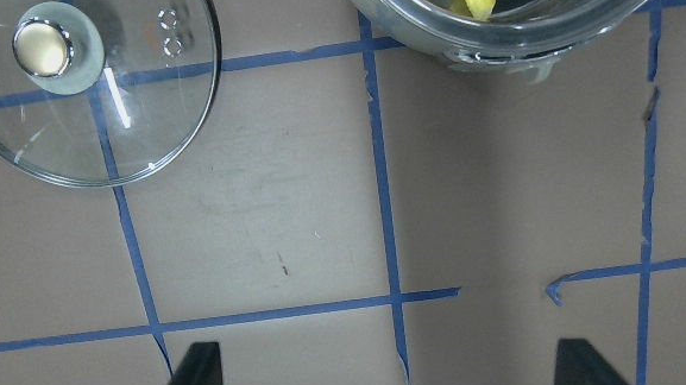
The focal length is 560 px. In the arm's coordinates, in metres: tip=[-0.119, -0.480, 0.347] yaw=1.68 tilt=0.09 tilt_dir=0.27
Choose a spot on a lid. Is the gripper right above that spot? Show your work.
Lid: pixel (90, 45)
Where the gripper would land: (363, 148)
Offset right in the image ~ -0.214 m
Offset up in the image ~ 0.091 m
Image right, in the arm's axes = (cos(yaw), sin(yaw)) = (cos(1.68), sin(1.68)) = (-0.109, 0.994)
Image up, in the arm's axes = (-sin(yaw), cos(yaw)) = (-0.994, -0.109)
Move = offset right * image right + offset up * image up = -0.214 * (-0.109, 0.994) + 0.091 * (-0.994, -0.109) = (-0.067, -0.223) m
New position = tip + move = (-0.119, -0.480) + (-0.067, -0.223) = (-0.186, -0.703) m
Length of the move = sqrt((-0.067)**2 + (-0.223)**2) = 0.233 m
Lined up (within 0.02 m)? 0.233 >= 0.02, so no
